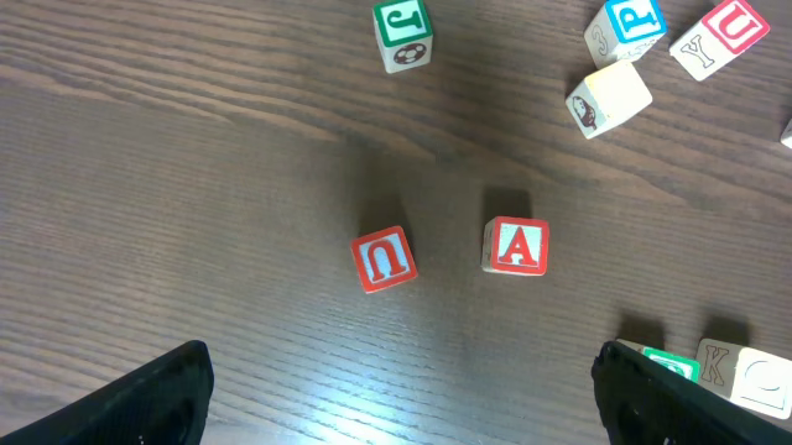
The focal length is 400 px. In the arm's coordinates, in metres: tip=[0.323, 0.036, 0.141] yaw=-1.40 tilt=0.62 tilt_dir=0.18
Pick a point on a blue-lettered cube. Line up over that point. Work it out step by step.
Blue-lettered cube: pixel (625, 30)
Going straight down, the gripper lands at: (398, 320)
Gap right in the picture ≈ 0.133 m
Gap up in the picture ≈ 0.169 m
Picture right, in the arm's axes = (cos(yaw), sin(yaw)) = (cos(-1.40), sin(-1.40)) = (0.170, -0.985)
Picture up, in the arm's axes = (-sin(yaw), cos(yaw)) = (0.985, 0.170)
Move = gap right × picture right + gap up × picture up = 0.133 × (0.170, -0.985) + 0.169 × (0.985, 0.170) = (0.189, -0.102) m
Target = tip + move = (0.323, 0.036) + (0.189, -0.102) = (0.512, -0.066) m
Length of the move = √(0.189² + (-0.102)²) = 0.215 m
Lined up before moving (within 0.02 m)? 0.215 ≥ 0.02, so no
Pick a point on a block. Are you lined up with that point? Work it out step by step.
Block: pixel (380, 249)
Going straight down, the gripper lands at: (398, 320)
Gap right in the picture ≈ -0.009 m
Gap up in the picture ≈ 0.040 m
Picture right, in the arm's axes = (cos(yaw), sin(yaw)) = (cos(-1.40), sin(-1.40)) = (0.170, -0.985)
Picture up, in the arm's axes = (-sin(yaw), cos(yaw)) = (0.985, 0.170)
Move = gap right × picture right + gap up × picture up = -0.009 × (0.170, -0.985) + 0.040 × (0.985, 0.170) = (0.038, 0.016) m
Target = tip + move = (0.323, 0.036) + (0.038, 0.016) = (0.361, 0.052) m
Length of the move = √(0.038² + 0.016²) = 0.041 m
Lined up (within 0.02 m)? 0.041 ≥ 0.02, so no
